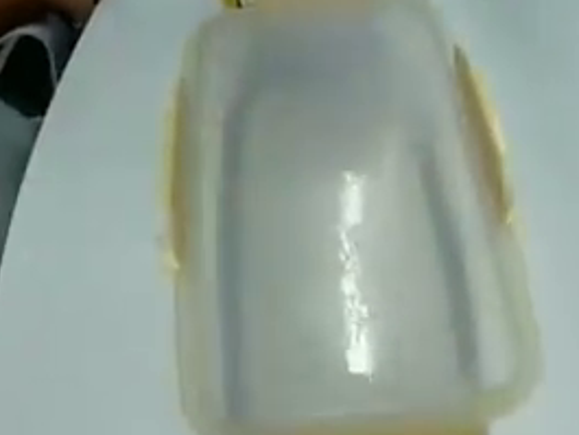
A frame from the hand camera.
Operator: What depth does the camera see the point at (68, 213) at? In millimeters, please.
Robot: 246 millimeters or so.
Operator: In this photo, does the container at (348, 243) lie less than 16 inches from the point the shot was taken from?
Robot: yes
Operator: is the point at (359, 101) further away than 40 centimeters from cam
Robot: no
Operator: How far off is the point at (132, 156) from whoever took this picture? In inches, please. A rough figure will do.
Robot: 10 inches, roughly.
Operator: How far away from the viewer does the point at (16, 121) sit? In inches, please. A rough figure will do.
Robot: 11 inches, roughly.
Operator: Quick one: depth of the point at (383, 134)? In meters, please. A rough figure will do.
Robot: It's roughly 0.21 meters from the lens.
